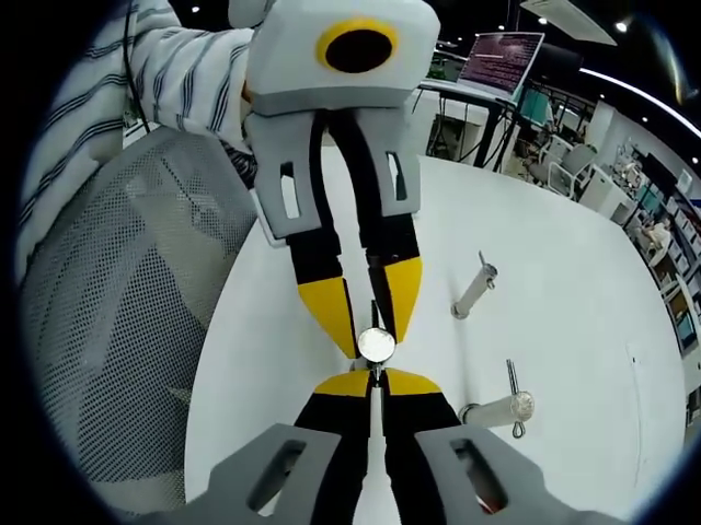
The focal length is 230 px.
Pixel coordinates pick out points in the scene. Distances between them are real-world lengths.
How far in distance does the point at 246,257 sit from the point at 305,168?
0.171 metres

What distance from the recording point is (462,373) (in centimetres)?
16.7

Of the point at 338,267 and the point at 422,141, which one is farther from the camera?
the point at 422,141

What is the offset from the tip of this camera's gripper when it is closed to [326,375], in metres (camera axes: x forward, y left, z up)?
(0.034, 0.033, -0.019)

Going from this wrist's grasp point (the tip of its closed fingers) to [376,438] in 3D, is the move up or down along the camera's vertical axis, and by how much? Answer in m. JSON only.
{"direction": "down", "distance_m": 0.057}

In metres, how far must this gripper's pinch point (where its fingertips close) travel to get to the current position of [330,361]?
0.053

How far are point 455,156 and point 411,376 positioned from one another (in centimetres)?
248.4

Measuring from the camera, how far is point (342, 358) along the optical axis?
17.0 cm

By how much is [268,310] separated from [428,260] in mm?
169

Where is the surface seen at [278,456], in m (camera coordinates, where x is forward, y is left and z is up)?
(0.043, 0.023, -0.050)

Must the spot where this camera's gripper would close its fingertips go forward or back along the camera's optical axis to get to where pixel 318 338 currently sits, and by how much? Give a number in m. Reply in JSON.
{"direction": "forward", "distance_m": 0.054}

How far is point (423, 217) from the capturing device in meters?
0.297

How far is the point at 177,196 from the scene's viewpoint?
17.2 cm

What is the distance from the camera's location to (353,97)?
8.3 centimetres

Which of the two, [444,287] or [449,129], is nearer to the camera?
[444,287]

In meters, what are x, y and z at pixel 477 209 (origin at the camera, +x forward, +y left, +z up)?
(0.328, -0.174, 0.092)

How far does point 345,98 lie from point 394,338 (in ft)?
0.399

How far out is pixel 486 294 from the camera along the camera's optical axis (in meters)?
0.222

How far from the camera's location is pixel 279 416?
0.440ft

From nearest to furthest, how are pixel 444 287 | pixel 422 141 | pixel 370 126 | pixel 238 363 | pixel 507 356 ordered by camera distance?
pixel 370 126 → pixel 238 363 → pixel 507 356 → pixel 444 287 → pixel 422 141

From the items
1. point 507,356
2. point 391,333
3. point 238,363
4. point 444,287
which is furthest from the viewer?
point 444,287

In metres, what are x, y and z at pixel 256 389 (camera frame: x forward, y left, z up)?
(0.144, 0.082, -0.092)

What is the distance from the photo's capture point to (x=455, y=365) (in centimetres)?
17.1

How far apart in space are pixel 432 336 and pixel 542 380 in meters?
0.130

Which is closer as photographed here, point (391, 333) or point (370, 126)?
point (370, 126)

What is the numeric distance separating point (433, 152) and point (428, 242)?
2277mm

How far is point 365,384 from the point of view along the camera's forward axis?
0.093 m
